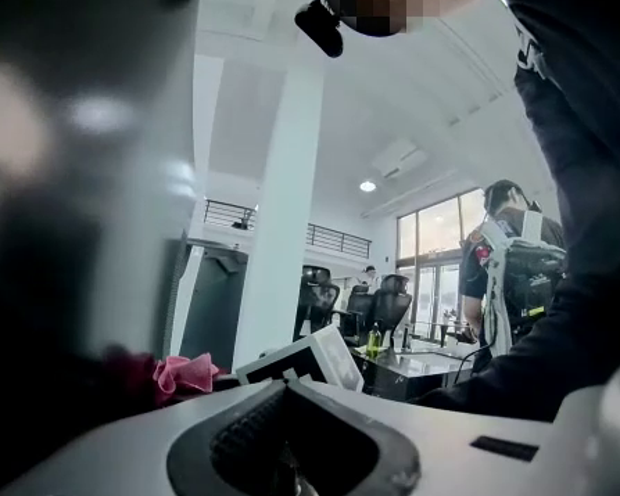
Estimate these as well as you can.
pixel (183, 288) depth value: 104.4cm
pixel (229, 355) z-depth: 108.0cm
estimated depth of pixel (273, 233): 83.2cm
